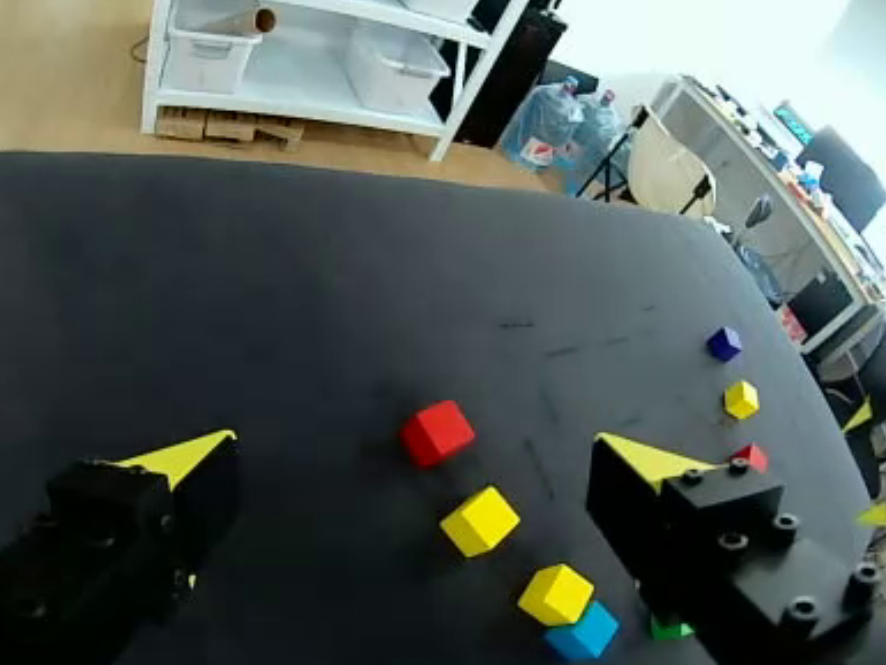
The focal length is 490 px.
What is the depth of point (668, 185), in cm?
152.1
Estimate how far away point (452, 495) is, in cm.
28.6
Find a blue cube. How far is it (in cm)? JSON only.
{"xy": [578, 643], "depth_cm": 21.4}
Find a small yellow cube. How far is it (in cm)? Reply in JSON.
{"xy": [742, 401], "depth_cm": 44.2}
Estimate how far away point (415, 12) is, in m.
1.370
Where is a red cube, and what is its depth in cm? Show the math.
Position in the image: (440, 431)
Edge pixels: (407, 449), (463, 417)
Span in the image = √((463 − 407)² + (449 − 417)²) = 64 px
Physical span ≈ 4.0 cm
Depth = focal length × physical span ÷ span in the image = 490 × 4.0 ÷ 64 = 30.6 cm
